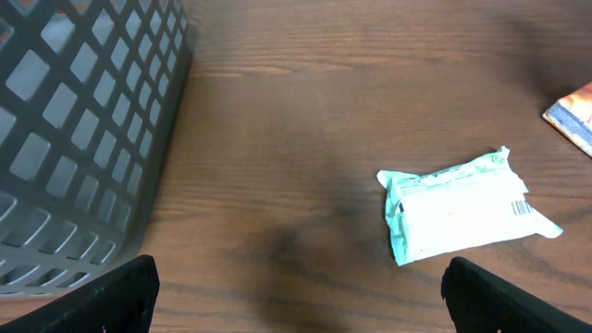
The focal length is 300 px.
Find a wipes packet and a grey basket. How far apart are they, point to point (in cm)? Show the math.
Wipes packet: at (457, 208), depth ≈ 23.9 cm
Grey basket: at (95, 55), depth ≈ 19.9 cm
Offset across the image ≈ 28.4 cm
Depth offset = 23.9 − 19.9 = 4.0 cm
Straight-line distance = √(offset across the image² + depth offset²) = √(28.4² + 4.0²) = 28.7 cm
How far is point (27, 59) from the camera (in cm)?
15.1
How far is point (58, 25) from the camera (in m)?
0.169
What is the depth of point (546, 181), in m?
0.265
